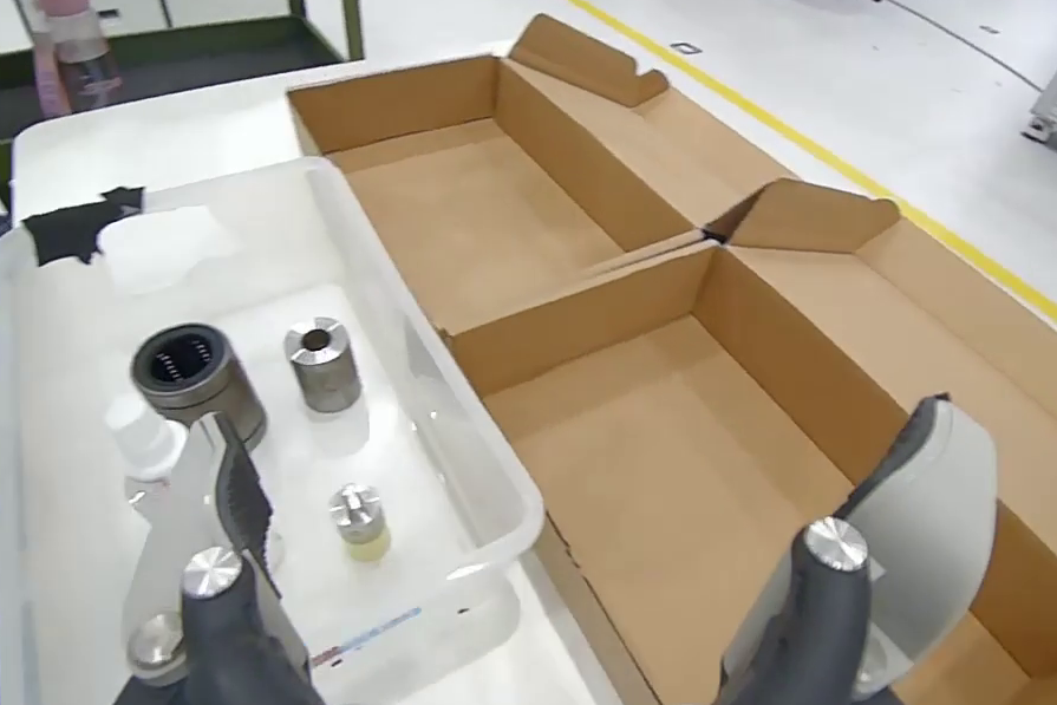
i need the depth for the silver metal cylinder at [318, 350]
About 0.353 meters
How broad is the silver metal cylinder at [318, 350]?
About 0.035 meters
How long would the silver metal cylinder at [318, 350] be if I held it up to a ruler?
About 0.060 meters
